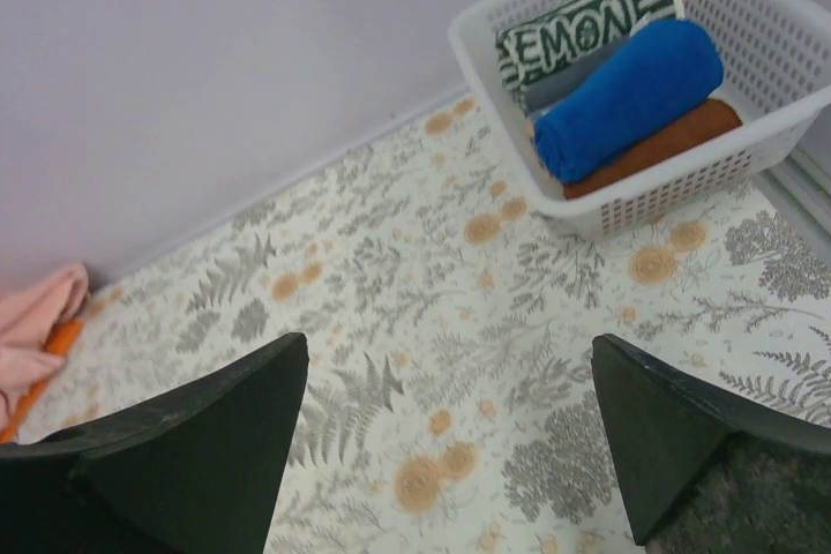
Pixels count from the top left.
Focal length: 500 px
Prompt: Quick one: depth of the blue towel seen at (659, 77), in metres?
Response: Approximately 0.405 metres.

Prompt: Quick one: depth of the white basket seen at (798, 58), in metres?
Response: Approximately 0.399 metres.

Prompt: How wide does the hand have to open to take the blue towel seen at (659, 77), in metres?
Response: 0.070 metres

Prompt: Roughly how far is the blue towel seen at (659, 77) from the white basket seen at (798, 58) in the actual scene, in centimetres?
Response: The distance is about 11.1 centimetres.

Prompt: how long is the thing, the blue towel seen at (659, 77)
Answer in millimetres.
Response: Roughly 165 millimetres at its longest.

